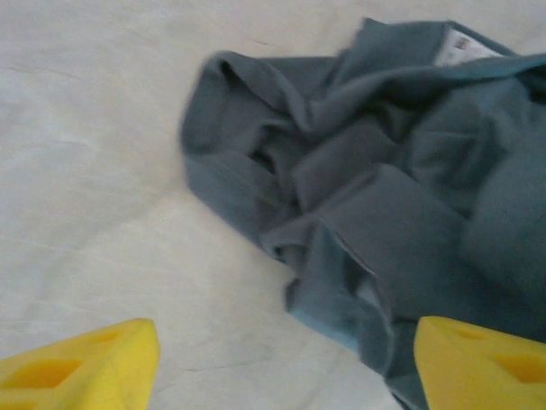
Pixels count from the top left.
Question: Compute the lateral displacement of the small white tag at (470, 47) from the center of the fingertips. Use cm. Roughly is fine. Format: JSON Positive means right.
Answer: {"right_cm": 14}

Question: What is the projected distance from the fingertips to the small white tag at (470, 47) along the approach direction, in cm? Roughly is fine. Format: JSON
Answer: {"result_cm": 21}

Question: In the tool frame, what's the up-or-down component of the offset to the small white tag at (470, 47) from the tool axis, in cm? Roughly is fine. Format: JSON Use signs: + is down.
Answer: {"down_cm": -6}

